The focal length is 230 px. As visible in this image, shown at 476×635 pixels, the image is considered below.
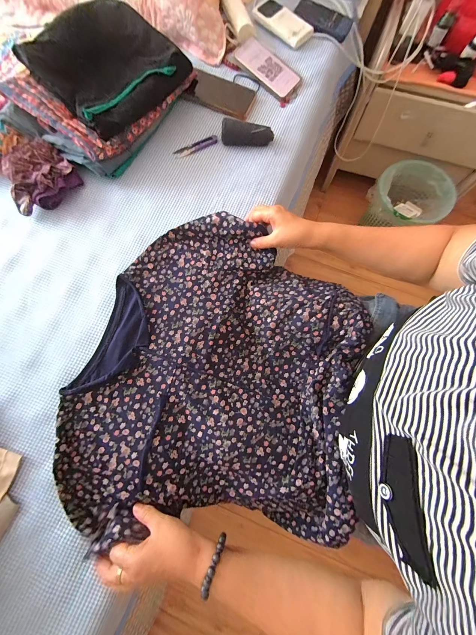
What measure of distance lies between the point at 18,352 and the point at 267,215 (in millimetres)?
494

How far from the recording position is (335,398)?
1.212ft

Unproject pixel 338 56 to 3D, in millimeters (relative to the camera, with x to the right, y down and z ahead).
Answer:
(253, -658, 573)

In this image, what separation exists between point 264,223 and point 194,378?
0.30m

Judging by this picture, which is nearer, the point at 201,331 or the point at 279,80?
the point at 201,331

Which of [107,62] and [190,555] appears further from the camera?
[107,62]

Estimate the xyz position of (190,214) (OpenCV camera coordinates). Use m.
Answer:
(-0.099, -0.216, 0.477)

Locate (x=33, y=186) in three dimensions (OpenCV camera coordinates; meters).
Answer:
(-0.384, -0.247, 0.428)

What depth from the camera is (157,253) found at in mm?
440

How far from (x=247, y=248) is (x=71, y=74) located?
46.2 centimetres

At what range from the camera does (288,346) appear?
42.8cm

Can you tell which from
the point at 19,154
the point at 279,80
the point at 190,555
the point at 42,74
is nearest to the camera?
the point at 190,555

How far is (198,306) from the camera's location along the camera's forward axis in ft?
1.39

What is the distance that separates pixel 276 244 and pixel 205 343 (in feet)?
0.70

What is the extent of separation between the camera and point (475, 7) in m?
0.61

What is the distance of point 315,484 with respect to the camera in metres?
0.35

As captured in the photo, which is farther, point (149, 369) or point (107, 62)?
point (107, 62)

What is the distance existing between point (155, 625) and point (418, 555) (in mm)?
973

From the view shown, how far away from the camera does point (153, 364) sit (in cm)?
39.6

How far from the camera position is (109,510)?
0.33m

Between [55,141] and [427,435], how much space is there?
2.400 feet

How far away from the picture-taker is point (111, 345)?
40.1 cm

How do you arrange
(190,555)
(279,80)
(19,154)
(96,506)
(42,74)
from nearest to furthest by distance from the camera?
(190,555)
(96,506)
(42,74)
(19,154)
(279,80)
